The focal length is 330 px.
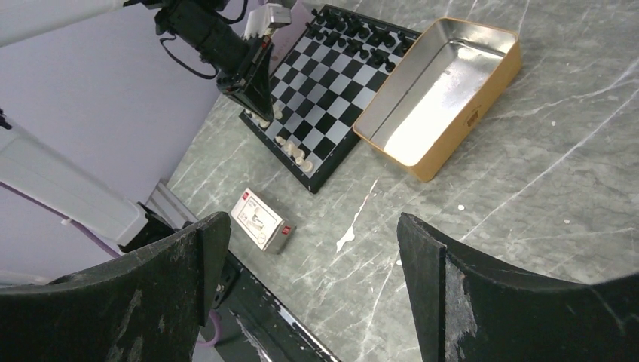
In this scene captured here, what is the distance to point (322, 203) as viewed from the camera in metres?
0.48

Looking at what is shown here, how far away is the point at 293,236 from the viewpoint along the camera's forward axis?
0.49 metres

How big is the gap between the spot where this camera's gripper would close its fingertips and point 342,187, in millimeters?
324

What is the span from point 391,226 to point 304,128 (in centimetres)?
22.5

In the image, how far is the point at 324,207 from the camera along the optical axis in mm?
476

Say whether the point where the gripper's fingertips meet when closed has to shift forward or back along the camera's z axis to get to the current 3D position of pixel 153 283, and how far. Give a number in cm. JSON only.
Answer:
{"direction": "back", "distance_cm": 6.5}

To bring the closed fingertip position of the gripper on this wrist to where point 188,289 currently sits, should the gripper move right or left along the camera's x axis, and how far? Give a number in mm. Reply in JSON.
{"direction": "left", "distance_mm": 38}

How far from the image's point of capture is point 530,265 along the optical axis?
1.021 feet

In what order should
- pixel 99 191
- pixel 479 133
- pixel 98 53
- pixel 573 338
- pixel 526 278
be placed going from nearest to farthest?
pixel 573 338, pixel 526 278, pixel 479 133, pixel 99 191, pixel 98 53

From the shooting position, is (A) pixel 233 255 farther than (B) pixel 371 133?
Yes

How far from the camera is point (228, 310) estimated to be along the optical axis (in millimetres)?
501

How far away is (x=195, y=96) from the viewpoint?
2.496 feet

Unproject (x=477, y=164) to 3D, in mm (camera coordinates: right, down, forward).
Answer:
(175, -17, 375)

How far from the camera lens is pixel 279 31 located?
630 mm

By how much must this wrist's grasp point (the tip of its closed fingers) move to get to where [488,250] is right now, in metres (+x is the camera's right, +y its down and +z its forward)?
(0.174, 0.054, 0.187)

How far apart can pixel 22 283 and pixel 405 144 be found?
0.79 m

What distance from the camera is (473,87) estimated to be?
1.346 ft

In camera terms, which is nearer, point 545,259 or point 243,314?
point 545,259

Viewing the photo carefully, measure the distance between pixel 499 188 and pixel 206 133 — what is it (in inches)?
24.15

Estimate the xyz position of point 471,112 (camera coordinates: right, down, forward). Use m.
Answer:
(0.164, -0.075, 0.366)

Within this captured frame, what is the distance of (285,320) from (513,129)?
371 millimetres

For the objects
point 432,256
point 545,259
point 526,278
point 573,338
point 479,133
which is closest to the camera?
point 573,338

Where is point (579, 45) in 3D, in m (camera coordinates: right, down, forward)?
(0.284, -0.149, 0.361)

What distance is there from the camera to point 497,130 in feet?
1.24

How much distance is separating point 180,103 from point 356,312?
2.002 ft

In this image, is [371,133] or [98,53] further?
[98,53]

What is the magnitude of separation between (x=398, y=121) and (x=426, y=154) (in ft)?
0.34
